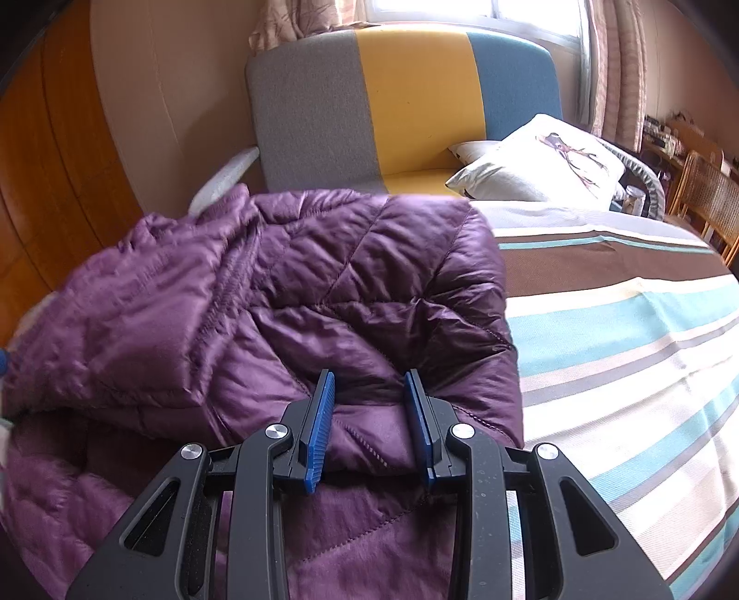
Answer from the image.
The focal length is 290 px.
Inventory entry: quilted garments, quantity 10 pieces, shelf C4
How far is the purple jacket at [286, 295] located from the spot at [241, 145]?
124.4 cm

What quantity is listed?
10 pieces

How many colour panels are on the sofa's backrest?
Three

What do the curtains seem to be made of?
Fabric

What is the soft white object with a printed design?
Pillow

